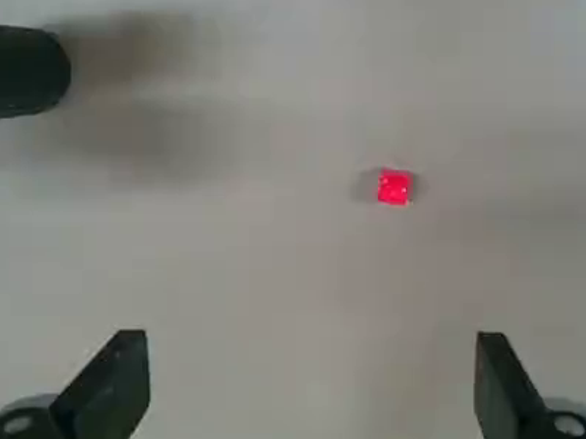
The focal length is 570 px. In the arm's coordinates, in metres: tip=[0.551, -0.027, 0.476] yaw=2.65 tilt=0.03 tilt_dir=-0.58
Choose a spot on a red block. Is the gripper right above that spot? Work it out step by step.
Red block: at (396, 182)
Where the gripper would land: (358, 149)
Offset right in the image ≈ 0.041 m
Offset up in the image ≈ -0.030 m
Image right, in the arm's axes = (cos(yaw), sin(yaw)) = (cos(2.65), sin(2.65)) = (-0.882, 0.472)
Image up, in the arm's axes = (-sin(yaw), cos(yaw)) = (-0.472, -0.882)
Move = offset right · image right + offset up · image up = 0.041 · (-0.882, 0.472) + (-0.030) · (-0.472, -0.882) = (-0.022, 0.046) m
Target = tip + move = (0.551, -0.027) + (-0.022, 0.046) = (0.529, 0.019) m
Length of the move = √((-0.022)² + 0.046²) = 0.051 m
Lined up (within 0.02 m)? 0.051 ≥ 0.02, so no
